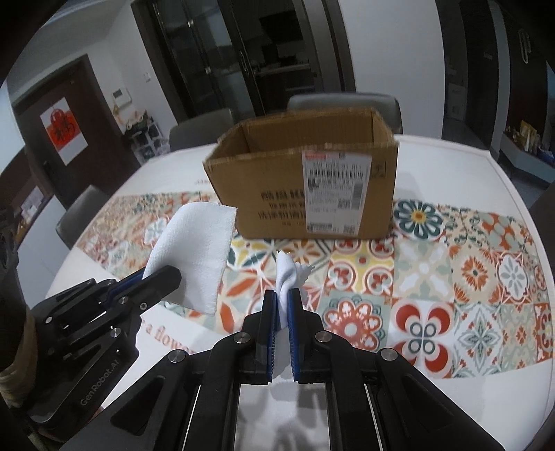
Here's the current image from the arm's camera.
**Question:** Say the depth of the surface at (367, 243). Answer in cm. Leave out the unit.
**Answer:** 28.9

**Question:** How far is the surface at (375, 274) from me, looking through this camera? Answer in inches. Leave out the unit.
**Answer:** 10.1

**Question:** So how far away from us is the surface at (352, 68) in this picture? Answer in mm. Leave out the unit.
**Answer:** 907

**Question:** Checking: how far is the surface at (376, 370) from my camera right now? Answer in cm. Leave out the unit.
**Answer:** 6.0

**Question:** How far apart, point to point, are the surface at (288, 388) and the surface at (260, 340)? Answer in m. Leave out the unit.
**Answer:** 0.171

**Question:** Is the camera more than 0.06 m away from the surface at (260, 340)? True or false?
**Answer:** True

